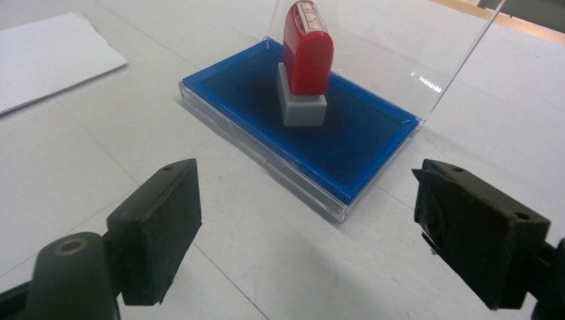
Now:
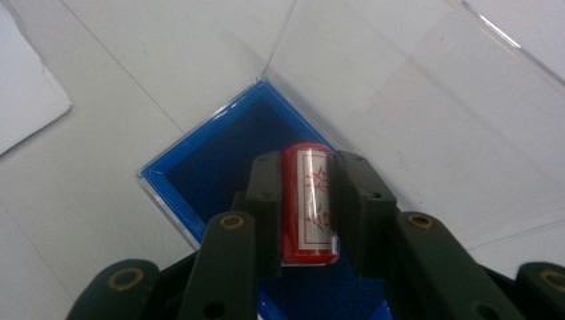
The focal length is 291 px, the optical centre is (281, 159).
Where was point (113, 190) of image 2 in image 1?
[156, 104]
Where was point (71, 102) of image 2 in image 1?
[126, 61]
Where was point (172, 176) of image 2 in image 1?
[205, 83]
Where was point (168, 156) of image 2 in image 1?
[202, 72]
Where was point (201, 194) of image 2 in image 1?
[227, 92]
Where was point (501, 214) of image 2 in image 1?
[459, 117]
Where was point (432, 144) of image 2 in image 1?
[395, 81]
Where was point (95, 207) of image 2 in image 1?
[141, 114]
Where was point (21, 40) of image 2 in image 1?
[95, 34]
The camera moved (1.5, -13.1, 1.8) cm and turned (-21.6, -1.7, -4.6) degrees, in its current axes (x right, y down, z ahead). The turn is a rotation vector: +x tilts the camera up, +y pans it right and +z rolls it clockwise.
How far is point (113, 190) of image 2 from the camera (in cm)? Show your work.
Match in image 1: (156, 104)
Lens distortion: small
With the camera's turn undone = (156, 104) rotated by (21.6, 1.7, 4.6) degrees = (157, -35)
Disparity in y = -35 - 190 = -225 px
Pixels from centre = -35 - 159 = -194 px
Depth = (focal length * move down - pixels from centre * move ahead) / disparity = (291 * (-13.1) - (-194) * 1.8) / (-225) = (-3812.1 - (-349.2)) / (-225) = -3462.9 / (-225) = 15.4 cm
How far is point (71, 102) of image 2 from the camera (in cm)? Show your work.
Match in image 1: (126, 61)
Lens distortion: small
With the camera's turn undone = (126, 61) rotated by (21.6, 1.7, 4.6) degrees = (115, -100)
Disparity in y = -100 - 102 = -202 px
Pixels from centre = -100 - 159 = -259 px
Depth = (focal length * move down - pixels from centre * move ahead) / disparity = (291 * (-13.1) - (-259) * 1.8) / (-202) = (-3812.1 - (-466.2)) / (-202) = -3345.9 / (-202) = 16.6 cm
